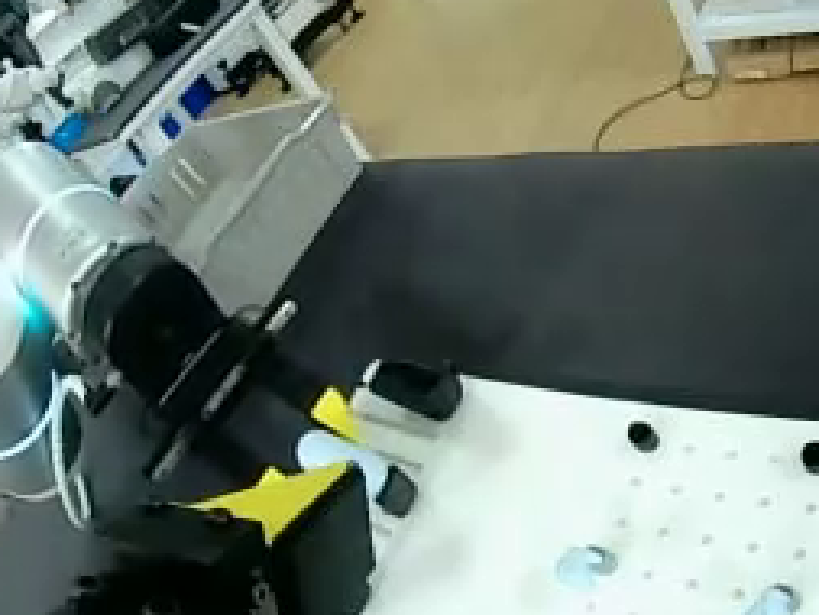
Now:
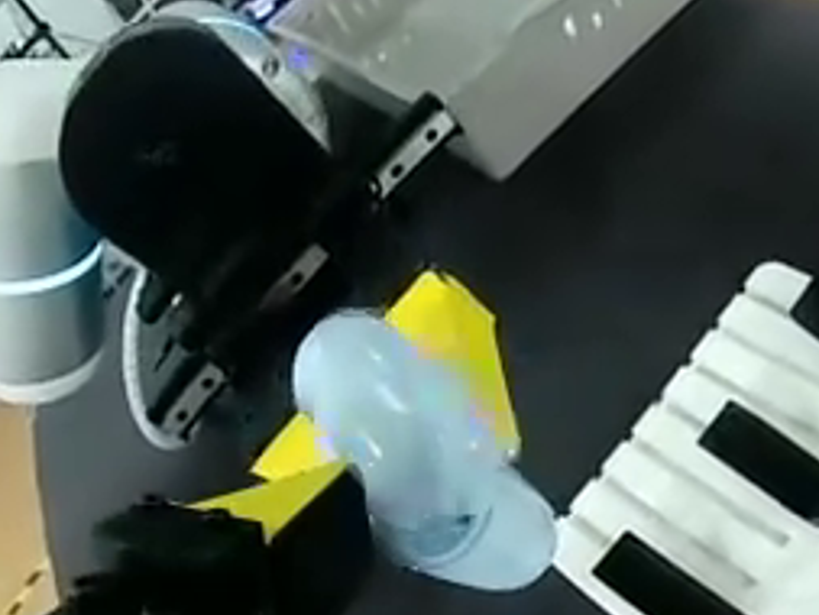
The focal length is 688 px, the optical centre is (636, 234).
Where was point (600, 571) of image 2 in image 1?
hidden
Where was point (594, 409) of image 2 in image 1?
hidden
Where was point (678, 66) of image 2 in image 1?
[335, 245]
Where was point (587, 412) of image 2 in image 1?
hidden
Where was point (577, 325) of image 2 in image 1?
[278, 442]
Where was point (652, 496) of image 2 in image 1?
hidden
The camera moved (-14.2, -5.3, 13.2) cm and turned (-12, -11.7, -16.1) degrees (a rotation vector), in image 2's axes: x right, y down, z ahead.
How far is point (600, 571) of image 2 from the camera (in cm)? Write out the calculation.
Match in image 1: hidden, so can't triangulate
Depth by eye ≈ 21.4 cm
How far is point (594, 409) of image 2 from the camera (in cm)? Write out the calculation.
Match in image 1: hidden, so can't triangulate
Depth by eye ≈ 29.2 cm
